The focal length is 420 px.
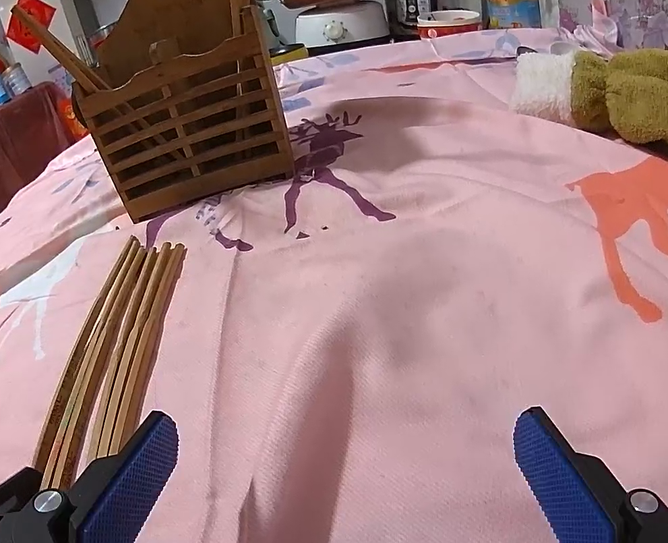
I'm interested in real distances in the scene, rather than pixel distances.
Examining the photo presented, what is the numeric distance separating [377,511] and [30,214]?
569 millimetres

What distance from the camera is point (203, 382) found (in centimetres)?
16.5

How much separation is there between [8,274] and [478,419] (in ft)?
1.298

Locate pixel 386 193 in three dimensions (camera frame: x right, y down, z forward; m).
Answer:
(0.032, -0.048, 0.250)

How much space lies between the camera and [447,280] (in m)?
0.177

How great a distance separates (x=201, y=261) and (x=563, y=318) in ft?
0.649

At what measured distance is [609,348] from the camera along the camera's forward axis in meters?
0.131

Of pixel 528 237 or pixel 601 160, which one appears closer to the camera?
pixel 528 237

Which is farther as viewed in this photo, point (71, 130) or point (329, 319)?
point (71, 130)

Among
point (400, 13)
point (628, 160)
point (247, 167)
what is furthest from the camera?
point (400, 13)

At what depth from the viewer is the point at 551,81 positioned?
0.876 feet

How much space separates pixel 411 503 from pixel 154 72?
294 mm

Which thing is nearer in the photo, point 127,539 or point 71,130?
point 127,539

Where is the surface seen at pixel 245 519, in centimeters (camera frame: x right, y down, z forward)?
(-2.9, 7.8, 11.2)

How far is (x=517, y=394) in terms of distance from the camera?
0.128 metres

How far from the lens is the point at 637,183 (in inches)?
7.83

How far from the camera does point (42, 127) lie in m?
1.636

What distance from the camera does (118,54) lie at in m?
0.279

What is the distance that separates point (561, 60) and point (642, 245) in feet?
0.596

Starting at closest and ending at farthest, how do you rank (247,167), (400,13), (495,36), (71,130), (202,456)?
(202,456)
(247,167)
(495,36)
(400,13)
(71,130)

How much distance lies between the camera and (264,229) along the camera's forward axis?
25.3cm

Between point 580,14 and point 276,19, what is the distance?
0.691m

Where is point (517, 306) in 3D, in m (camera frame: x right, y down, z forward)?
(0.075, 0.014, 0.158)
